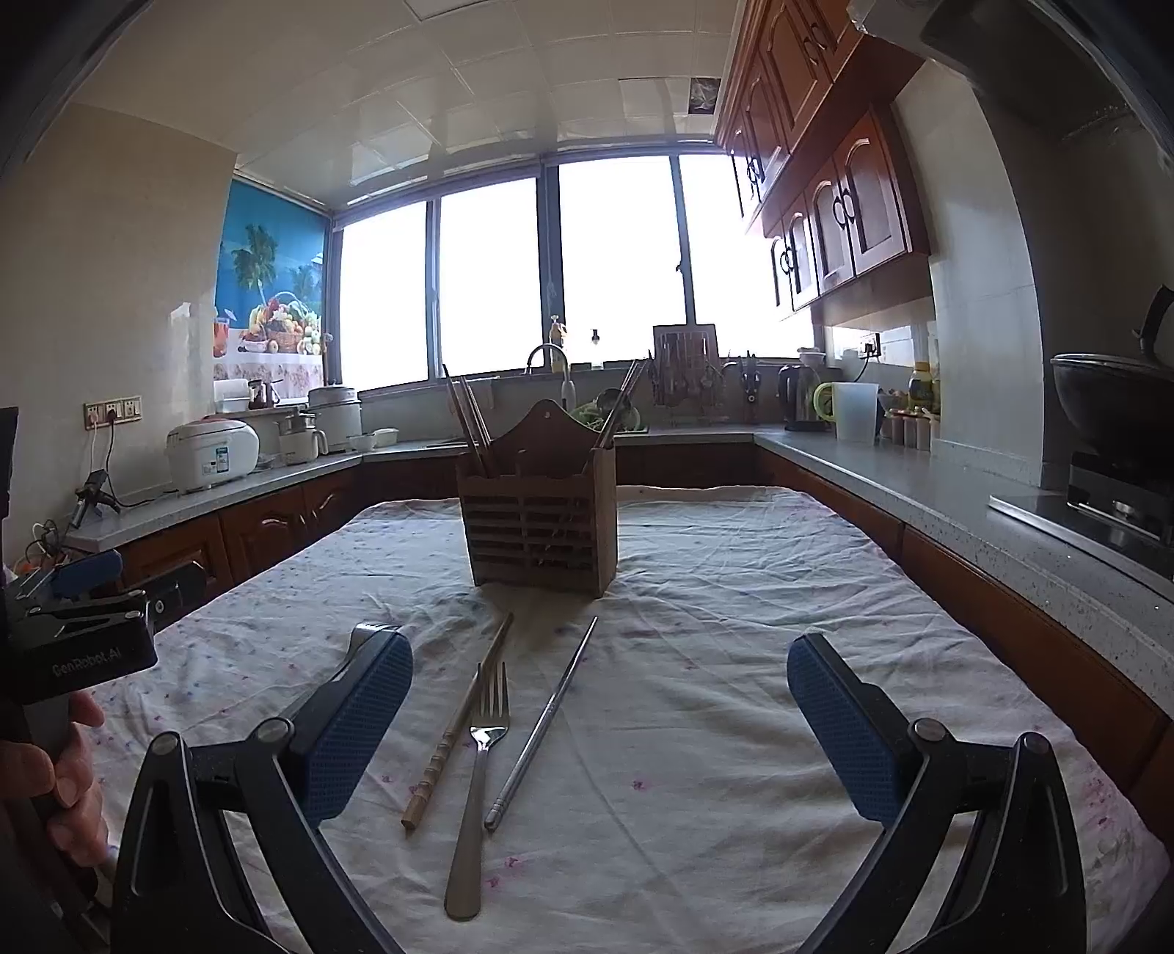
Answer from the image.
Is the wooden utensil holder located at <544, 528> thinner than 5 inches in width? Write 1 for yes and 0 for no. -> 0
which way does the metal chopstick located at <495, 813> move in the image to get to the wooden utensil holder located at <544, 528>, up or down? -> up
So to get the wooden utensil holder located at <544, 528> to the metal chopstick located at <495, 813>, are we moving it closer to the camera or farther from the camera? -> closer
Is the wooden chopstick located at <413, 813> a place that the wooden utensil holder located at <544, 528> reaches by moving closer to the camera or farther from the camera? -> closer
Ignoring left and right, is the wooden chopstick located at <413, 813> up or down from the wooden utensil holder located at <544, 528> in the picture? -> down
